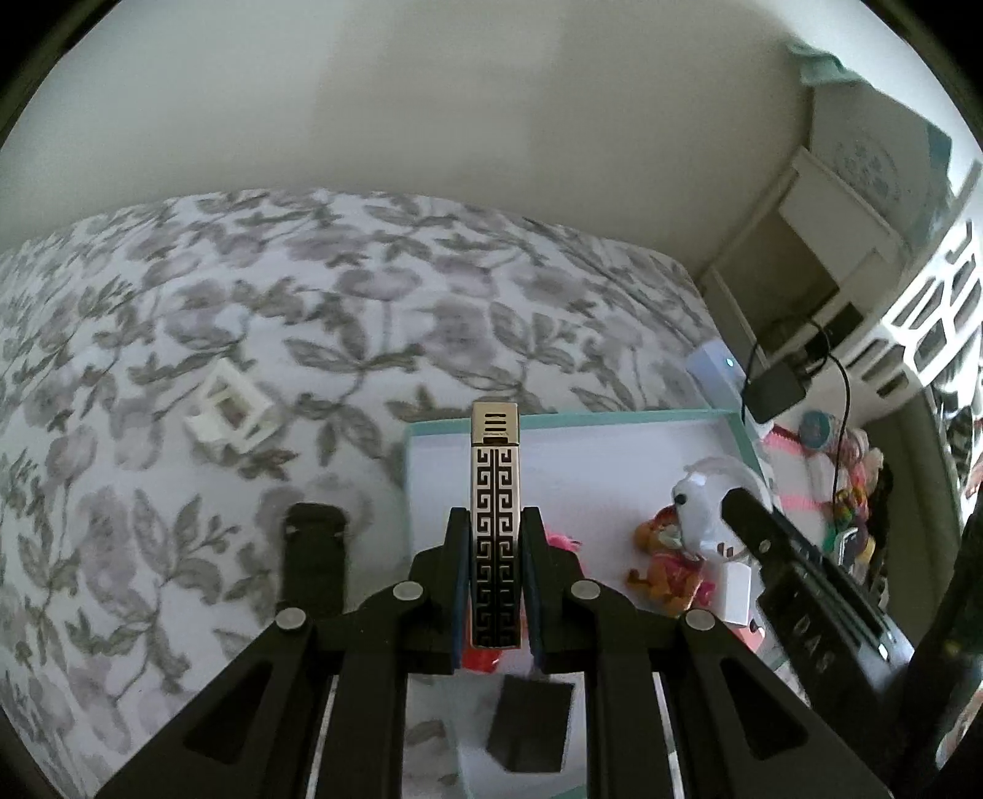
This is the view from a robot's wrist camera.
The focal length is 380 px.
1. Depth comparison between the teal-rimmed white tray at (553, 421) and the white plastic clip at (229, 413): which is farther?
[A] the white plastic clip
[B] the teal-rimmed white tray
B
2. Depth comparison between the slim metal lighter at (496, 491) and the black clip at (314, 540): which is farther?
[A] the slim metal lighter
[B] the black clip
B
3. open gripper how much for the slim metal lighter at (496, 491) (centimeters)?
1.4 centimeters
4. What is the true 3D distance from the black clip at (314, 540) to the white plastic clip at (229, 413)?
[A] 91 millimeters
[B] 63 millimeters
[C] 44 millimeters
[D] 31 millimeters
A
